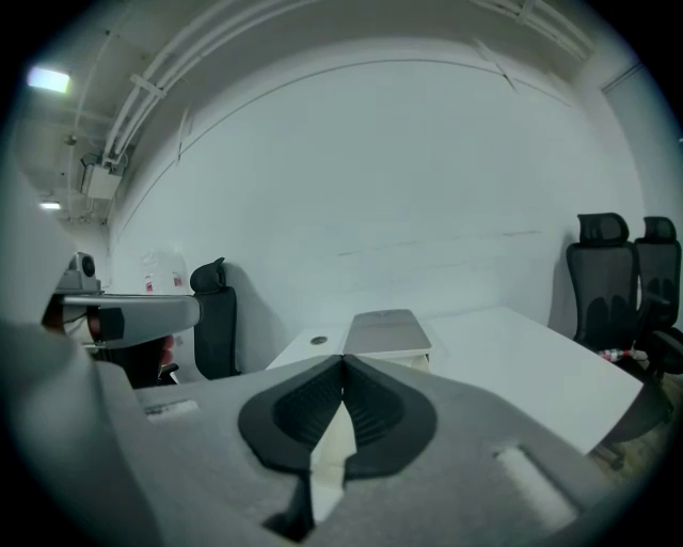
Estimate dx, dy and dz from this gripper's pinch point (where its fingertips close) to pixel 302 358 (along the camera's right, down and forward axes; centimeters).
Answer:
(-12.6, 22.6, 37.5)

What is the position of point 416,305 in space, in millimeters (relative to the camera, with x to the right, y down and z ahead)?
(303, 133, 625)

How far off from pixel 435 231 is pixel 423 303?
29.9 centimetres

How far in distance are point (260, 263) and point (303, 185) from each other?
1.384ft

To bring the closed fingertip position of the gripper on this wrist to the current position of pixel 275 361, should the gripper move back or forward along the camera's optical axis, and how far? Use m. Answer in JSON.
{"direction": "forward", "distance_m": 0.358}

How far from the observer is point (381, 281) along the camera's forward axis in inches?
25.38

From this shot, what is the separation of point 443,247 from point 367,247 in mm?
308

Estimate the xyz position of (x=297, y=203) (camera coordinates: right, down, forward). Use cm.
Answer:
(-20.7, -31.1, 67.6)

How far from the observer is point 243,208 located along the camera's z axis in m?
0.725

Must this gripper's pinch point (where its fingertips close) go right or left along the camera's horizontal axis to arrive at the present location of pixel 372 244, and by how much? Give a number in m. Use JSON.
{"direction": "right", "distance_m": 0.126}

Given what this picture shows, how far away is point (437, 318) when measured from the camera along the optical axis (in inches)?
23.22

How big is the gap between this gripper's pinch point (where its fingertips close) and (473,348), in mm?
482

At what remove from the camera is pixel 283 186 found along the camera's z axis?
2.220 ft

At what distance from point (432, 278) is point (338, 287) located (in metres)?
0.391

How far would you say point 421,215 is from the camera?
58.5cm

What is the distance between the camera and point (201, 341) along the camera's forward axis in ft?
2.053

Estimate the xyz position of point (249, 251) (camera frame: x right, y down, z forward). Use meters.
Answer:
(-0.478, -0.108, 0.748)

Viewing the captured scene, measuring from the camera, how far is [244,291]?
0.780 m

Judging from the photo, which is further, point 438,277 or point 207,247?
point 207,247

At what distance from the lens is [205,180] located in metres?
0.757

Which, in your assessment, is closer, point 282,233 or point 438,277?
point 438,277

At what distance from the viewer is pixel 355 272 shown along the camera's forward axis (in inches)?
26.06

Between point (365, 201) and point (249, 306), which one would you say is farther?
point (249, 306)

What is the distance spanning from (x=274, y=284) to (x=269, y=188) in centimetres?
46.9

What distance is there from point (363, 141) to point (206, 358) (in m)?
1.260
